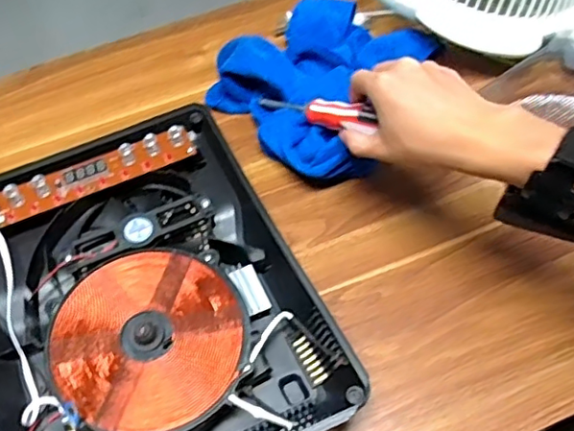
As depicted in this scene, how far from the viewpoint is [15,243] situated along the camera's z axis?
0.519m

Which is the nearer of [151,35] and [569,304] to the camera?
[569,304]

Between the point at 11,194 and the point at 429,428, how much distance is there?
1.358ft

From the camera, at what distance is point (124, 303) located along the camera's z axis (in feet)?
1.495

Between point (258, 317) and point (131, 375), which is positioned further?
point (258, 317)

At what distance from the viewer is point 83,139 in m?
0.643

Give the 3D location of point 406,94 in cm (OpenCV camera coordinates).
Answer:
(9.1, -9.3, 46.2)

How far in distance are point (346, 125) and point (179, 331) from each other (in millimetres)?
243

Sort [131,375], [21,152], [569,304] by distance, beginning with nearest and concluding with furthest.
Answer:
1. [131,375]
2. [569,304]
3. [21,152]

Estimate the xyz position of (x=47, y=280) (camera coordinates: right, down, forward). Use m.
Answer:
(-0.209, 0.057, 0.478)

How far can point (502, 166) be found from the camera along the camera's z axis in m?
0.429

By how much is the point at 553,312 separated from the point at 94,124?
511mm

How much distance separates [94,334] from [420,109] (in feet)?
1.019

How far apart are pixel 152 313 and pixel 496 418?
11.27 inches

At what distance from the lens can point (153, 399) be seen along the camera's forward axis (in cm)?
41.2

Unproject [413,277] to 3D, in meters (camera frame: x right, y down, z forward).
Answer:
(0.112, 0.057, 0.527)

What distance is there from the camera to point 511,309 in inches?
20.32

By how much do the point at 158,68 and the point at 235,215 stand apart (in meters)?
0.273

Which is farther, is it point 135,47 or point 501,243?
point 135,47

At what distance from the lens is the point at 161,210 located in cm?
51.9

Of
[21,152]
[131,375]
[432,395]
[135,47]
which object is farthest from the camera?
[135,47]

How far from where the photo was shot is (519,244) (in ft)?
1.808

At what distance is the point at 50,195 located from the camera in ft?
1.698
